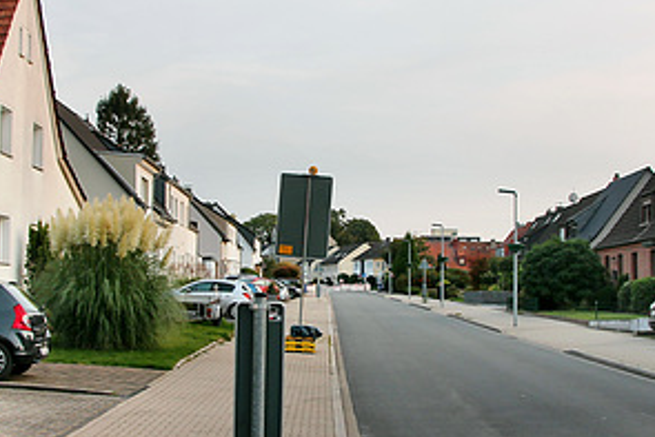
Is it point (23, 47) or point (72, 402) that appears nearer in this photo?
point (72, 402)

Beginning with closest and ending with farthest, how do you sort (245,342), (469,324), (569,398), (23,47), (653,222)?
1. (245,342)
2. (569,398)
3. (23,47)
4. (469,324)
5. (653,222)

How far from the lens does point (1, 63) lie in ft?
82.7

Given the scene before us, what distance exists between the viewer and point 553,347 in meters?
26.3

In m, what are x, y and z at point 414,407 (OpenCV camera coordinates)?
(1.19, 2.59, 14.21)

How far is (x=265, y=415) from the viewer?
625cm

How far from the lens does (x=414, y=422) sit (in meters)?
12.7

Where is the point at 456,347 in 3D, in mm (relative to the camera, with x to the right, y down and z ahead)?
(3229, 3230, 25932)

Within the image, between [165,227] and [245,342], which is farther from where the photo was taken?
[165,227]

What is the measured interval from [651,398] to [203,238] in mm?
59609

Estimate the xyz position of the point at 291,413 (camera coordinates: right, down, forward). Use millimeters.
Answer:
(-440, 2440, 12961)

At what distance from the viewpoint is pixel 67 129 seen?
45.7 meters

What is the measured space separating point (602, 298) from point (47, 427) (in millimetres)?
41401

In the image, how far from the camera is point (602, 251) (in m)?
56.9

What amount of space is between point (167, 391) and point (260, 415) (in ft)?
29.0

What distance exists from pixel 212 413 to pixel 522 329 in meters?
23.2

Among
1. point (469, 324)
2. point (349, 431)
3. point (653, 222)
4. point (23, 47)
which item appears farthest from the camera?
point (653, 222)

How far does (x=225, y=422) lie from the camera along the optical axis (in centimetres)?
1211

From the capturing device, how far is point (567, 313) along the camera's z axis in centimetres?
4504

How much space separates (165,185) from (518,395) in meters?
39.1

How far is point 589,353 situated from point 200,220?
170ft

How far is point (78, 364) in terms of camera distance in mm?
17469

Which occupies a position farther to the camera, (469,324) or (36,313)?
(469,324)
